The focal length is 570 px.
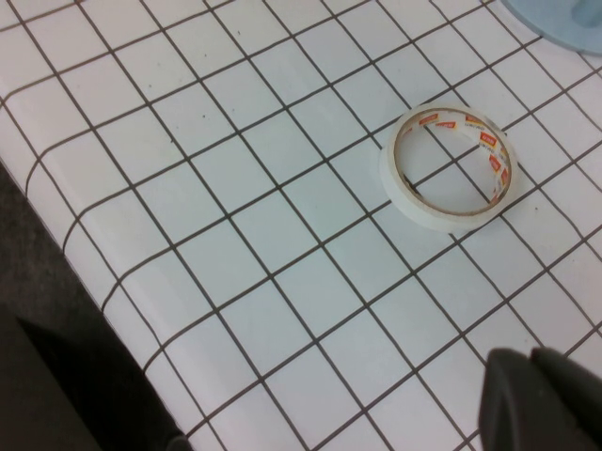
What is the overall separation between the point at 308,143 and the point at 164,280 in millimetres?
134

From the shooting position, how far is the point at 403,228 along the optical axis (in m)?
0.37

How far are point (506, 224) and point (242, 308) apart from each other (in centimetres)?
18.8

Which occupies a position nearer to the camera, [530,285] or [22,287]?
[530,285]

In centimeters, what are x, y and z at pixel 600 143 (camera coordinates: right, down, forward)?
(22.7, -6.6, 42.4)

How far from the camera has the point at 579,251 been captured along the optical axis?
1.275ft

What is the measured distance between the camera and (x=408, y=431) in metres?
0.33

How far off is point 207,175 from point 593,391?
0.978 feet

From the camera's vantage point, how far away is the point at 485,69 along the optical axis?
1.420 ft

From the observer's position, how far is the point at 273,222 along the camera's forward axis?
361 millimetres

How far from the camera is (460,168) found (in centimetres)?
39.6

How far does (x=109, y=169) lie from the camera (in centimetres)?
35.7

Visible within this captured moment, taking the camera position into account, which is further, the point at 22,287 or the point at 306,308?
the point at 22,287

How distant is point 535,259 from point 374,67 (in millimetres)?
176

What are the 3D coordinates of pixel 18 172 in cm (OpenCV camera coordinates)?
(-17.7, -3.9, 36.9)

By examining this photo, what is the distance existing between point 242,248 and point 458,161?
0.543 feet

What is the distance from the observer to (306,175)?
37.7 cm

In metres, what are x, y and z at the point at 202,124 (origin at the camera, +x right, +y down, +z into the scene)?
(-0.061, -0.072, 0.378)

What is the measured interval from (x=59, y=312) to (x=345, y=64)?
0.80m

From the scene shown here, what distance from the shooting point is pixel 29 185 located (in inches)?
14.36
